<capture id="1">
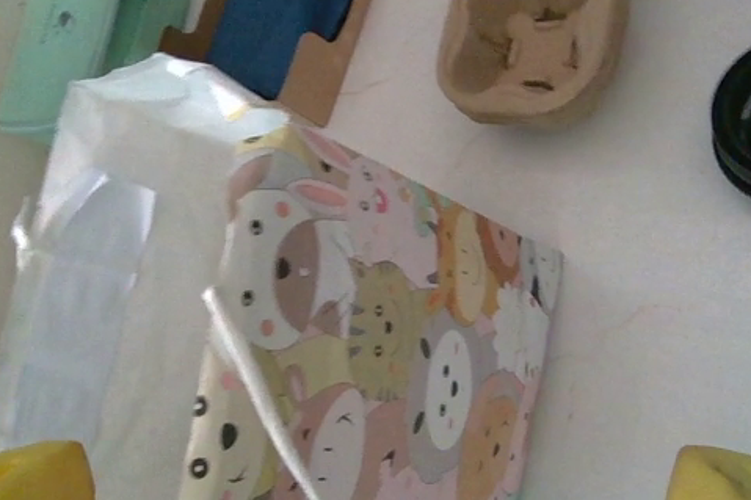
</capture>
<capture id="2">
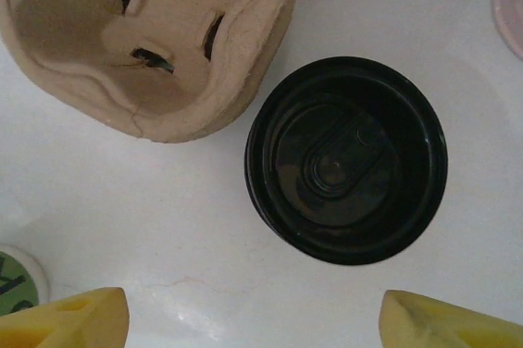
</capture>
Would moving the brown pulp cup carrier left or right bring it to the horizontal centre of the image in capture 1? left
